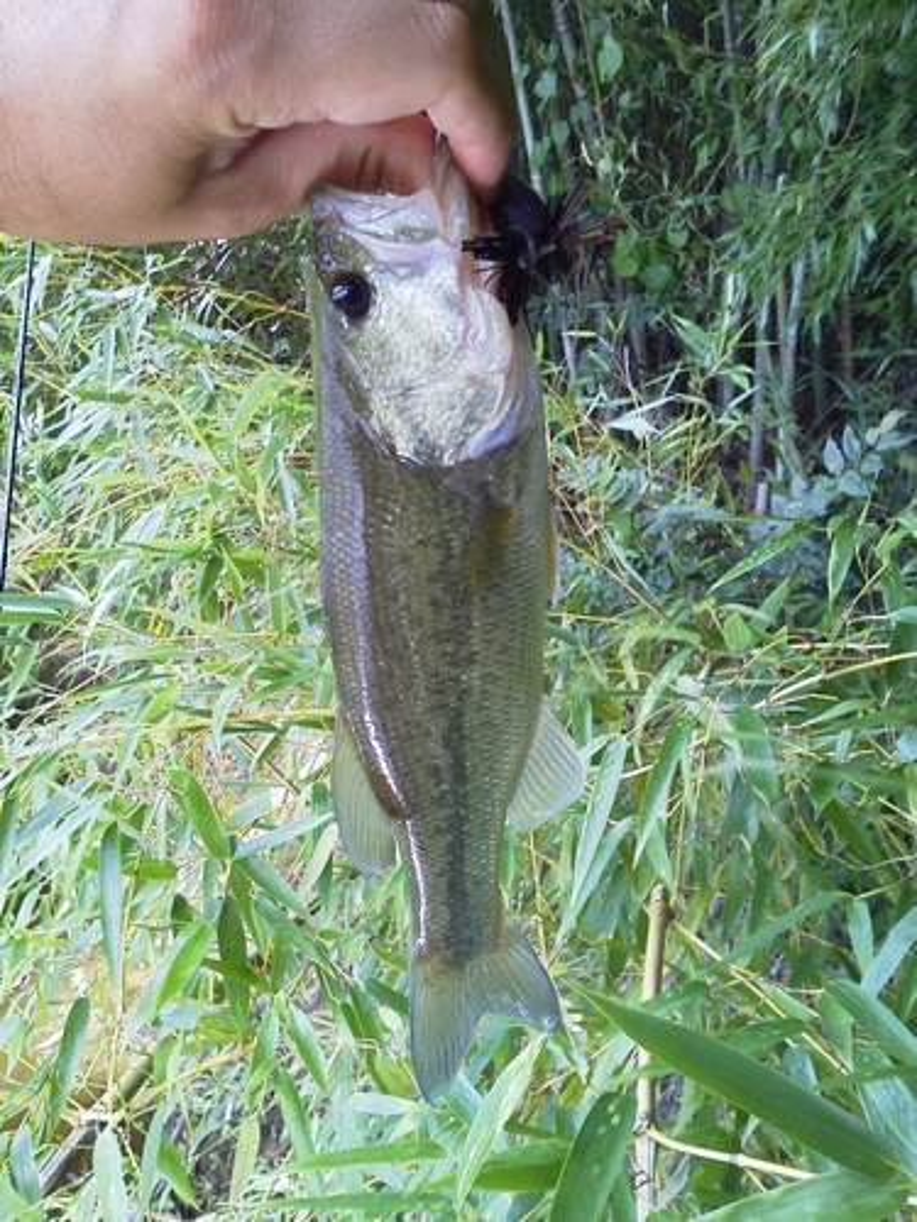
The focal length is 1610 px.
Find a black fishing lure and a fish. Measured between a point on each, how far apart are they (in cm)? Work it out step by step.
Black fishing lure: pixel (536, 240), depth ≈ 46.3 cm
Fish: pixel (431, 590), depth ≈ 51.2 cm
Offset in the image plane ≈ 10.5 cm
Depth offset = 51.2 - 46.3 = 4.9 cm
Distance = sqrt(offset in the image plane^2 + depth offset^2) = sqrt(10.5^2 + 4.9^2) = 11.6 cm
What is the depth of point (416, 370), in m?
0.509
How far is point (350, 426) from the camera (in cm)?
51.4
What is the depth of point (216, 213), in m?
0.555
